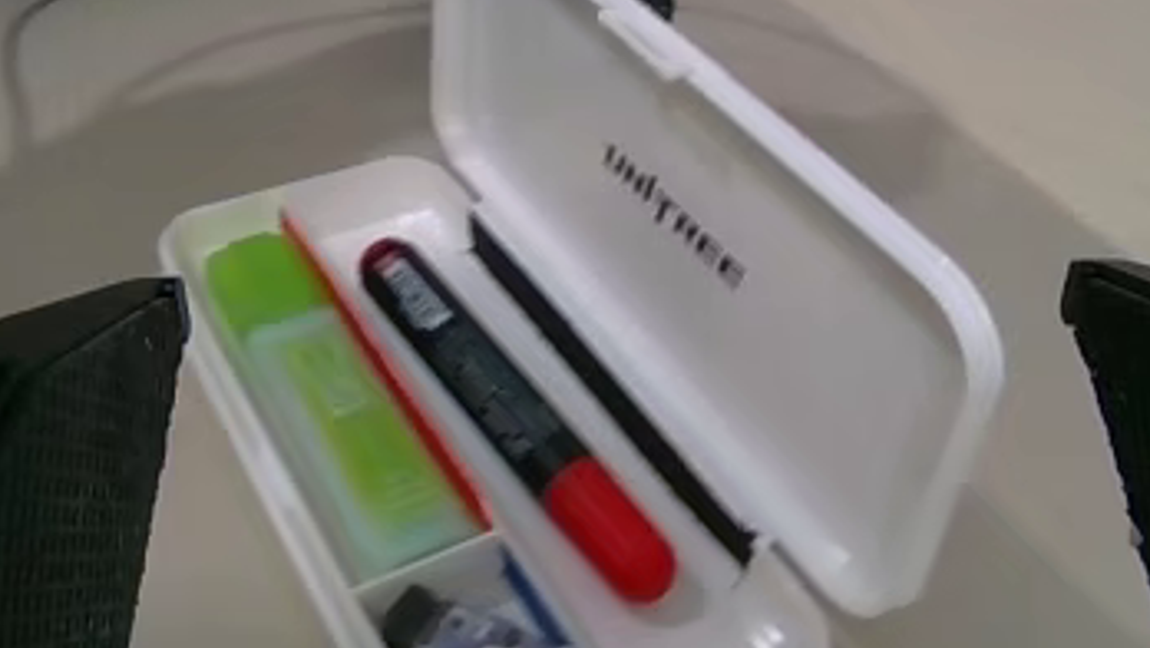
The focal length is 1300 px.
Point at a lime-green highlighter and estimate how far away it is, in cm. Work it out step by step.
Pixel: (381, 484)
Edges: (281, 430), (375, 374)
Size in the image = √((375 - 281)² + (430 - 374)²) = 109 px
True size ≈ 2.5 cm
Distance = focal length · true size / size in the image = 1300 · 2.5 / 109 = 29.8 cm
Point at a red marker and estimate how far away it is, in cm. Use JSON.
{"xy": [586, 500], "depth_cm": 28.0}
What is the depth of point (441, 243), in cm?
36.6
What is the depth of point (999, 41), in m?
0.498
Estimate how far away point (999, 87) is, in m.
0.471
